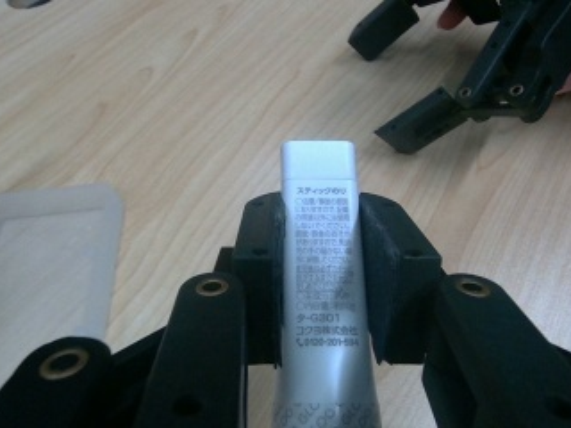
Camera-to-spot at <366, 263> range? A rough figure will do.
About 92 mm
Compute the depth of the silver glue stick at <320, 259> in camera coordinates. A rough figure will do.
About 92 mm
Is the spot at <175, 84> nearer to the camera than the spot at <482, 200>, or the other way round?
The spot at <482, 200>
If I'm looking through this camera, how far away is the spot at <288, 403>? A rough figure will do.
About 81 mm
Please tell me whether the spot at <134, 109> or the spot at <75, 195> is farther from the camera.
The spot at <134, 109>
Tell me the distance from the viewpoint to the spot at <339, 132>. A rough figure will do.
About 227 mm
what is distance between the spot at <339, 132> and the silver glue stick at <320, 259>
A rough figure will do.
About 148 mm
